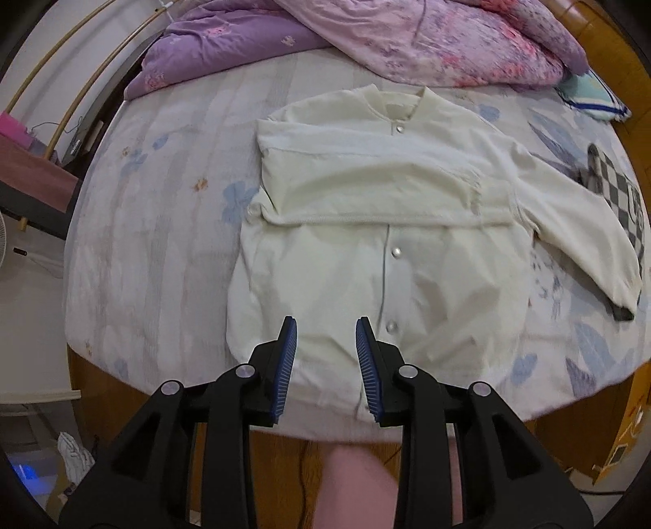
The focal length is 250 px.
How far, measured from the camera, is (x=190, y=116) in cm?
52.4

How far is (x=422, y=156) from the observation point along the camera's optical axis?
388 millimetres

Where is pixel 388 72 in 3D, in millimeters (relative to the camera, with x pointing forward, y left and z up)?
(464, -152, 460)

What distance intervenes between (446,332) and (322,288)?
0.180m

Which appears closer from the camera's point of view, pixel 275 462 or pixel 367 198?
pixel 367 198

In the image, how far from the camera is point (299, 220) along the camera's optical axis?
38.1 centimetres

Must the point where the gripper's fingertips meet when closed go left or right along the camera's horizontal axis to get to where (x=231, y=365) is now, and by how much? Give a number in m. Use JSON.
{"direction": "left", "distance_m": 0.161}

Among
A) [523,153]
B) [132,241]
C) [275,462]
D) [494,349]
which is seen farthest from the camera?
[275,462]

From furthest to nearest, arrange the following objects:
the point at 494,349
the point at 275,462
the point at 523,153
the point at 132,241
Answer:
the point at 275,462 > the point at 132,241 > the point at 523,153 > the point at 494,349

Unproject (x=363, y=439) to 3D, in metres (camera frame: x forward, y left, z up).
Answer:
(0.338, -0.063, -0.295)

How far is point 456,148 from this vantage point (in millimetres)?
402

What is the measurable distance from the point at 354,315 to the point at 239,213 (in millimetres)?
275

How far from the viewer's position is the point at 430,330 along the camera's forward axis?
312 millimetres

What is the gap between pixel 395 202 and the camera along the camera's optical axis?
0.386 metres

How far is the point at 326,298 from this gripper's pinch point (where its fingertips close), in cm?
20.8

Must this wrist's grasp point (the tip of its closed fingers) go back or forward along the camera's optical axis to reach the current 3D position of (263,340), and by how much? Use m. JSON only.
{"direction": "forward", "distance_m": 0.197}

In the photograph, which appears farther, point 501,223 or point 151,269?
point 151,269

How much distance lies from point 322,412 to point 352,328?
0.162 meters

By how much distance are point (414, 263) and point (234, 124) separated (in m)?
0.489

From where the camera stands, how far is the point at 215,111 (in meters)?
0.514

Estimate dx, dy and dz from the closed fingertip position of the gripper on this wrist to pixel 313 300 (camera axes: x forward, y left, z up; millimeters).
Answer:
(205, 17, -17)

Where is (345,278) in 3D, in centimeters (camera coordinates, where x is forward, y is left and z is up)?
(35.3, -2.8, -2.3)

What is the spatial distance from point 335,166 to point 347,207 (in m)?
0.079

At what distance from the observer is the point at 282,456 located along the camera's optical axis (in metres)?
0.844

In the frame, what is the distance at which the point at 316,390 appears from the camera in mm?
328

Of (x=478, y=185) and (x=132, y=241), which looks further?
(x=132, y=241)

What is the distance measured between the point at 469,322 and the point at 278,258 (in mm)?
287
